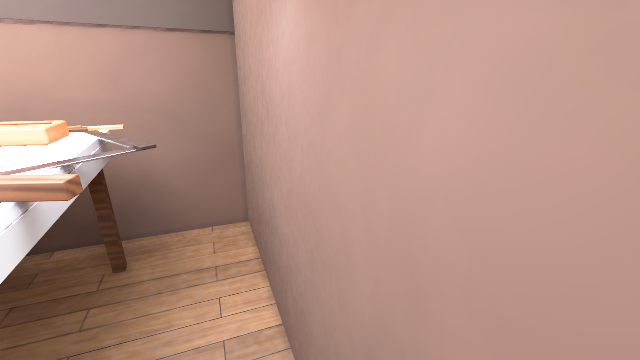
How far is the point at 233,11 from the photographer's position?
1.677m

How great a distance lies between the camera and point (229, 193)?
2.059 meters

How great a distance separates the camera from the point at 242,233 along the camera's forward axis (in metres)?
2.023

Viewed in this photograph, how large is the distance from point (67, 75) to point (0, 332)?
3.981 feet

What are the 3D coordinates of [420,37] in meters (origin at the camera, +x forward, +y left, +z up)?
(0.323, -0.109, 0.155)

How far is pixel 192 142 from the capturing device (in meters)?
1.858

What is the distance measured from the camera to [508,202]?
248 millimetres

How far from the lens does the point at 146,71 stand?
5.396 feet

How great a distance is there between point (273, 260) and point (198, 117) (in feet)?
3.372

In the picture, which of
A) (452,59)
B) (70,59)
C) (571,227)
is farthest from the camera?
(70,59)

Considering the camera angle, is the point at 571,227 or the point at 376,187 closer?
the point at 571,227

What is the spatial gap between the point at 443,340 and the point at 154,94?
6.108 ft

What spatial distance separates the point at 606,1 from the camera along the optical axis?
176 millimetres

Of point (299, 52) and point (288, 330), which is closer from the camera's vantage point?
point (299, 52)

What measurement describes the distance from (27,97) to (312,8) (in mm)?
1722

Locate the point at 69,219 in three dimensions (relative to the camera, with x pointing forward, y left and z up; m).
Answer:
(1.757, 1.482, -0.234)

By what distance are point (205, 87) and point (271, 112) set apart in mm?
941

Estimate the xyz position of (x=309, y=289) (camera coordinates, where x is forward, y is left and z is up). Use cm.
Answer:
(85.2, 3.0, -31.4)

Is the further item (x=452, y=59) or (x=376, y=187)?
(x=376, y=187)

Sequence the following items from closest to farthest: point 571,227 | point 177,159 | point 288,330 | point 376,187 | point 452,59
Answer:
point 571,227 → point 452,59 → point 376,187 → point 288,330 → point 177,159

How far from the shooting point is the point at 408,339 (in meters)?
0.410

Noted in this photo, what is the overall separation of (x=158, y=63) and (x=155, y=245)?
3.578 ft

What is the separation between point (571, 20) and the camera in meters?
0.193
